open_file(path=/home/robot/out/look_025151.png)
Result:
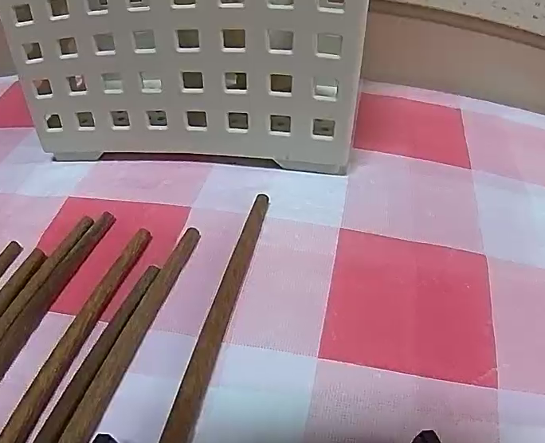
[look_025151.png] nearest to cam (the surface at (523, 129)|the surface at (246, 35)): surface at (246, 35)
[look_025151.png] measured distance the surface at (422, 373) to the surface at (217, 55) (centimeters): 13.0
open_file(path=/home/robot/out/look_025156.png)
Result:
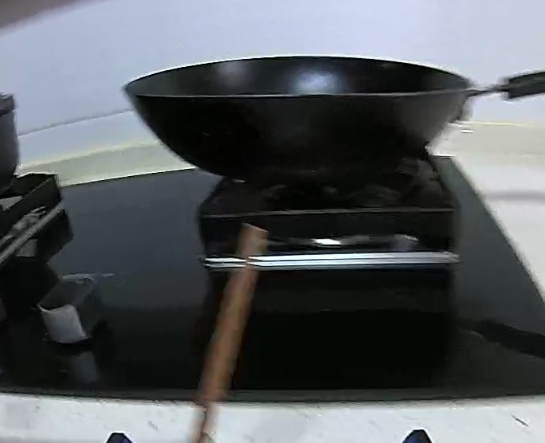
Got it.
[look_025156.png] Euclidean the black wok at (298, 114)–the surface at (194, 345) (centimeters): 16.5
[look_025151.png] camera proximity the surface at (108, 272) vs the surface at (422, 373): surface at (422, 373)
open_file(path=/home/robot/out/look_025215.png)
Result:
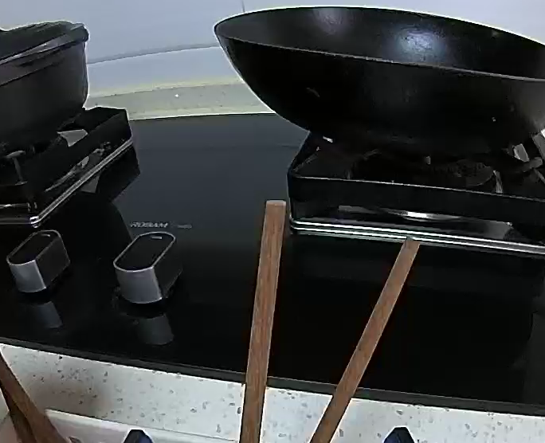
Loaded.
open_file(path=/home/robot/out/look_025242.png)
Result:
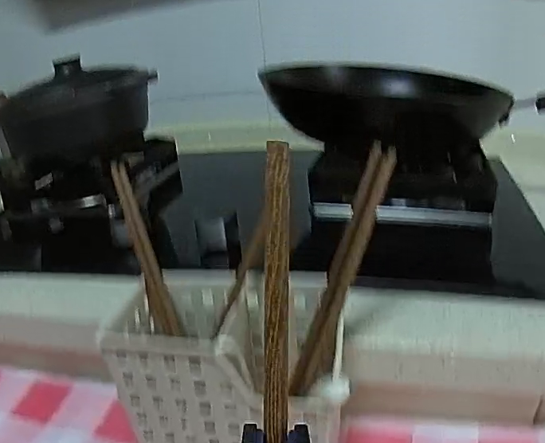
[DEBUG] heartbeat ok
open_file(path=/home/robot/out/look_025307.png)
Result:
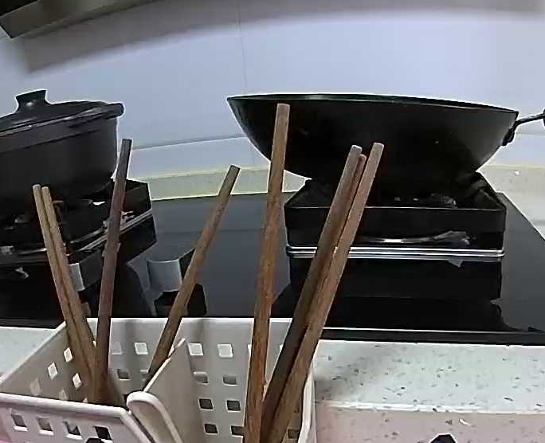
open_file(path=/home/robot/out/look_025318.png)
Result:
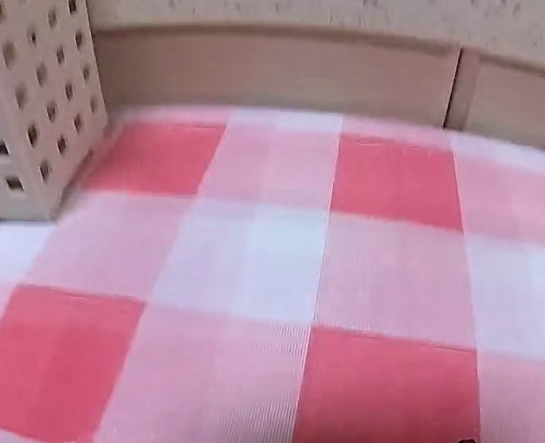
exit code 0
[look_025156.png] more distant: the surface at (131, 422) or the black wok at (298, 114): black wok at (298, 114)
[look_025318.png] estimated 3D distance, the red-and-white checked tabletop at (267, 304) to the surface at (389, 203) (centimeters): 7.4
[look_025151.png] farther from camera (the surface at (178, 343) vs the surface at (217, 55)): surface at (217, 55)
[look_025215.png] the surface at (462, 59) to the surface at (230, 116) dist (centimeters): 32.6
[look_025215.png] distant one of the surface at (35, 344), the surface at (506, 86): surface at (35, 344)
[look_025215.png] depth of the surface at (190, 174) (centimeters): 50.8
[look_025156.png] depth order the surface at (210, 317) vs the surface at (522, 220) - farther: surface at (522, 220)
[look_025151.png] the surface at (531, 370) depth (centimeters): 13.5
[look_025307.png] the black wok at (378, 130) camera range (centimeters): 38.8
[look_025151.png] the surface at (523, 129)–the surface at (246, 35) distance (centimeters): 16.7
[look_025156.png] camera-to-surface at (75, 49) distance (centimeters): 72.4
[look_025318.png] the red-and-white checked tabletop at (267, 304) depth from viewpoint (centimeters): 16.3
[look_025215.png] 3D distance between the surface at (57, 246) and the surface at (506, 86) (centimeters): 32.9
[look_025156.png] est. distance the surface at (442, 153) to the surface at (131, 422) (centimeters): 59.5
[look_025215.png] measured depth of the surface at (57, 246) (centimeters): 35.4
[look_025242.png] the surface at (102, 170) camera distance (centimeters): 62.7
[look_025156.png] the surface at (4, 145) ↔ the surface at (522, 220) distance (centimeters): 57.1
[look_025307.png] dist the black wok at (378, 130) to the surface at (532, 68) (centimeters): 49.5
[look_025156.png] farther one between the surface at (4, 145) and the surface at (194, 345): surface at (4, 145)
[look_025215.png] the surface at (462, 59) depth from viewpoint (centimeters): 46.7
